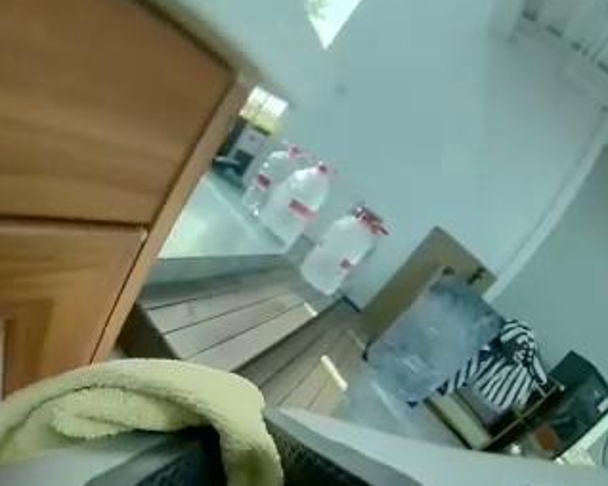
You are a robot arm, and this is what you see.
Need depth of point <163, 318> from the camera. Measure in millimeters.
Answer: approx. 710 mm
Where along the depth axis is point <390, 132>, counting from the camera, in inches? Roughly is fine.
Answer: approx. 95 in
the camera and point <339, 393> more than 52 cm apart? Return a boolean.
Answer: true
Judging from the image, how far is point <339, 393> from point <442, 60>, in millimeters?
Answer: approx. 2627 mm
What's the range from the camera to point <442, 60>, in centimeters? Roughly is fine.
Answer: approx. 224 cm
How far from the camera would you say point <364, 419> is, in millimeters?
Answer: approx. 1321 mm
